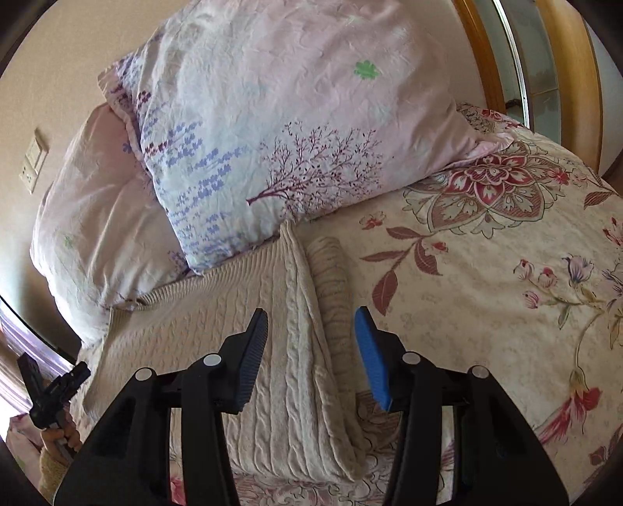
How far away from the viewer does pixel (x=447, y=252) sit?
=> 16.7 cm
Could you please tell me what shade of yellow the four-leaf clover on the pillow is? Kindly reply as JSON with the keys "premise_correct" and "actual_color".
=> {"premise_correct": false, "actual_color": "green"}
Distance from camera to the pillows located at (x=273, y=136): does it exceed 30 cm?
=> no
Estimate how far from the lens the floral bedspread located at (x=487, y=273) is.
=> 13.9 cm
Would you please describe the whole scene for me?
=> The photo shows a bed with a cream floral cover and pale pink and white patterned pillows near the wall. A beige cable-knit item rests on the bed in front of the pillows, and black gripper jaws reach in from the bottom edge. Another dark gripper-like device, with a hand beside it, is visible at the lower left.
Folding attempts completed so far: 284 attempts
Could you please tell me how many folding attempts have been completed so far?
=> So far, 284 folding attempts have been completed.
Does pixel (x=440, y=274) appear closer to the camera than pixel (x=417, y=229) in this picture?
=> yes
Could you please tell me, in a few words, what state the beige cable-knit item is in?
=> Folded, lying flat
